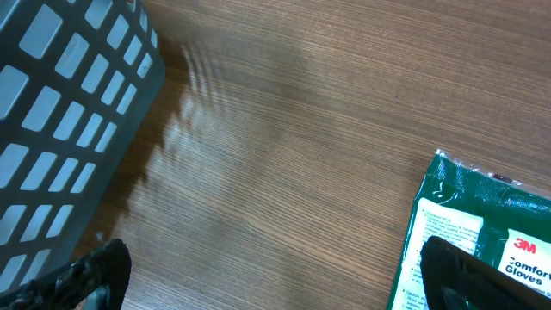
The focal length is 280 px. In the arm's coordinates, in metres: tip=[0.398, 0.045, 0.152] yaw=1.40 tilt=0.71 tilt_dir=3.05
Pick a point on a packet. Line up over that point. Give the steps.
Packet: at (482, 232)
Where the gripper would land: (287, 238)
Error right in the picture ≈ 0.161 m
Error up in the picture ≈ 0.006 m
Picture right, in the arm's axes = (cos(yaw), sin(yaw)) = (cos(1.40), sin(1.40)) = (0.170, 0.985)
Picture up, in the arm's axes = (-sin(yaw), cos(yaw)) = (-0.985, 0.170)
Move = error right × picture right + error up × picture up = 0.161 × (0.170, 0.985) + 0.006 × (-0.985, 0.170) = (0.021, 0.160) m
Target = tip + move = (0.398, 0.045) + (0.021, 0.160) = (0.419, 0.205) m
Distance to move = √(0.021² + 0.160²) = 0.161 m
Already lined up (within 0.02 m)? 0.161 ≥ 0.02, so no
